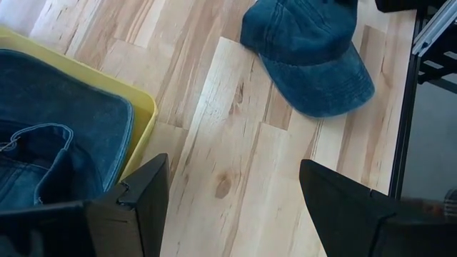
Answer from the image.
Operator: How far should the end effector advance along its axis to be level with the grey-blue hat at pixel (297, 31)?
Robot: 9.2 inches
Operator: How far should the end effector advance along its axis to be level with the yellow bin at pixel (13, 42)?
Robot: 5.9 inches
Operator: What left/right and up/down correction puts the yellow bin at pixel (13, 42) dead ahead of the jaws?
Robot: 9.1 inches left, 2.4 inches up
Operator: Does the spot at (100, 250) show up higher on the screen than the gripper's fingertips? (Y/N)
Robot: N
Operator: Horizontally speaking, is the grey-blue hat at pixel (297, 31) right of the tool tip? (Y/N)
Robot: Y
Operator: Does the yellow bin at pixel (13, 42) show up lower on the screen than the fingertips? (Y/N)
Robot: N
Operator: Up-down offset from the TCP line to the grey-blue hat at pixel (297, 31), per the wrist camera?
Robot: 2.9 inches up
